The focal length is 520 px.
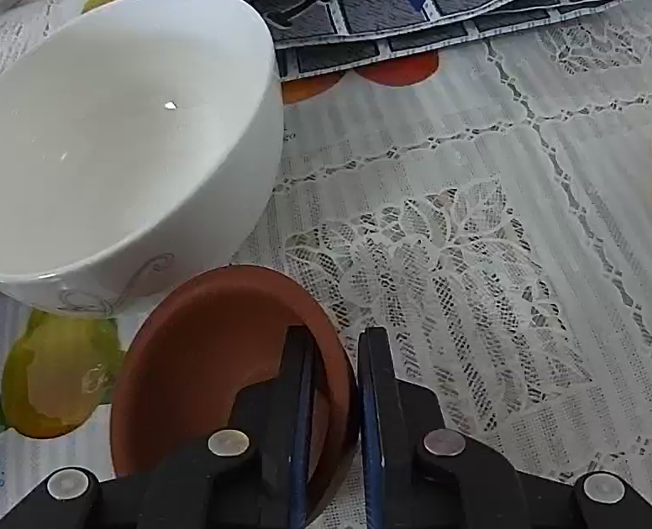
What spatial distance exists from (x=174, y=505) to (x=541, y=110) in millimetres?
180

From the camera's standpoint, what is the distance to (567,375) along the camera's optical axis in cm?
13.3

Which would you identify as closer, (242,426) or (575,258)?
(242,426)

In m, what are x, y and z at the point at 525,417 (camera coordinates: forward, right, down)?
(0.130, 0.054, 0.043)

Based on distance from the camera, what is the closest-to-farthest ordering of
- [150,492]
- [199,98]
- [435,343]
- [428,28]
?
[150,492]
[435,343]
[199,98]
[428,28]

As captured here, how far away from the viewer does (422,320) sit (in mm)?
150

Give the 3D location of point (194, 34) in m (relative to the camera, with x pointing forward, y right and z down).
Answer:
(0.164, -0.046, -0.079)

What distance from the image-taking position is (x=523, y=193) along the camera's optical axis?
0.165 m

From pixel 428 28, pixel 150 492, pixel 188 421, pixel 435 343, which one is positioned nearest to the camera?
pixel 150 492

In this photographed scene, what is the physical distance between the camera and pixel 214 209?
0.123 meters

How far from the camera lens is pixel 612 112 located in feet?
0.571

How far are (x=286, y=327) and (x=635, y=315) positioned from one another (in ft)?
0.340

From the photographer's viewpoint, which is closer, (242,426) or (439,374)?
(242,426)

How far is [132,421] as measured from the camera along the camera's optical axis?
0.118 meters

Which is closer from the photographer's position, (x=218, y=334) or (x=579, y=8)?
(x=218, y=334)

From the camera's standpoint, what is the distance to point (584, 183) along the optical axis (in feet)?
0.532

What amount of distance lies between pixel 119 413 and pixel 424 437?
7.6 cm

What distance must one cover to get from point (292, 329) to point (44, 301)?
0.066 metres

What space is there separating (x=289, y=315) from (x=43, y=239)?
98mm

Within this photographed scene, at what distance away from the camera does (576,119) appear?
176mm

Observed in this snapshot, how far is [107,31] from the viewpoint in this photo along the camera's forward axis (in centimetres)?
17.2

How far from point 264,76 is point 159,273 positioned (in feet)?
0.187

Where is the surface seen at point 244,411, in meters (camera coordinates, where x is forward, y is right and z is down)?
(0.091, -0.015, 0.027)
